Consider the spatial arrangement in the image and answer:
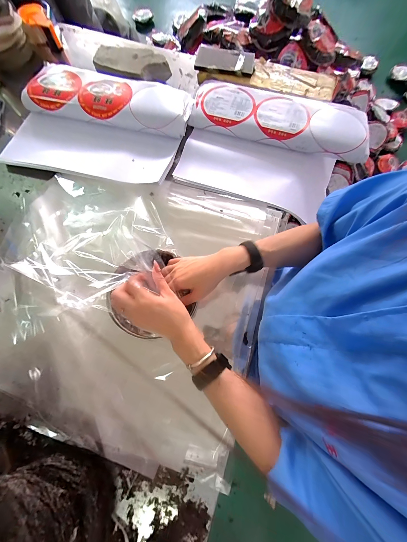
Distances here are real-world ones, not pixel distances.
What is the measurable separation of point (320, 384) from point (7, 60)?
3.872ft

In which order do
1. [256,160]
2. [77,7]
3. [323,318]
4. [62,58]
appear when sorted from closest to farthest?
[323,318], [256,160], [62,58], [77,7]

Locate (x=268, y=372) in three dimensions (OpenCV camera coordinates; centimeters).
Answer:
(9.8, 15.4, 31.3)

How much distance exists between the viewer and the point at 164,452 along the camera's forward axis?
38.5cm

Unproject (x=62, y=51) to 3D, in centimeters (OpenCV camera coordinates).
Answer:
(-48.1, -75.0, 76.9)

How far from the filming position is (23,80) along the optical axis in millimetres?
763

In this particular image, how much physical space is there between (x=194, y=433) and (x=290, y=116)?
0.826 meters

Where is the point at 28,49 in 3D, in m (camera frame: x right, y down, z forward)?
(-0.597, -0.756, 0.772)

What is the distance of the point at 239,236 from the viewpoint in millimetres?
530

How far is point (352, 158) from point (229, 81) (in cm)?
43.1

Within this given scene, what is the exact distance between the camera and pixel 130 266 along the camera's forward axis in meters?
0.460

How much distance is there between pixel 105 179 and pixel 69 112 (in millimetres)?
260

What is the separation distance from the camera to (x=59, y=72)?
0.643 m

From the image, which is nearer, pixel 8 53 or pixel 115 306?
pixel 115 306

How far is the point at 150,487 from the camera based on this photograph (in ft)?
1.248

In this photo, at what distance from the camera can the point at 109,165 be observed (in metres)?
0.584

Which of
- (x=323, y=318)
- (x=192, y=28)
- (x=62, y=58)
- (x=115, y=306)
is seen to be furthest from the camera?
(x=192, y=28)

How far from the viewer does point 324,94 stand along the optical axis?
63.6 centimetres

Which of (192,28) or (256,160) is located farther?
(192,28)

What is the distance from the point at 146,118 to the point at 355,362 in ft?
2.370

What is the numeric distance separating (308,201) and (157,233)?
48.3cm

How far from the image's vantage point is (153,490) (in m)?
0.379

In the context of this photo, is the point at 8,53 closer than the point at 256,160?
No
